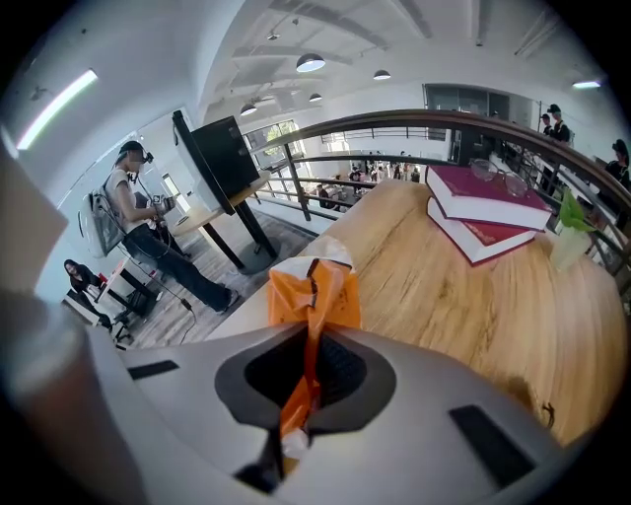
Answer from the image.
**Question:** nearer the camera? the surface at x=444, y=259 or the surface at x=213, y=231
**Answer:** surface at x=444, y=259

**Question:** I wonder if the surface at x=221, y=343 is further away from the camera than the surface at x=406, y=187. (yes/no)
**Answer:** no

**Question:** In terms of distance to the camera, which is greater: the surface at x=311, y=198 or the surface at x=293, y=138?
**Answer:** surface at x=311, y=198

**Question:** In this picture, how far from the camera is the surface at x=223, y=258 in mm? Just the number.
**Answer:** 1857

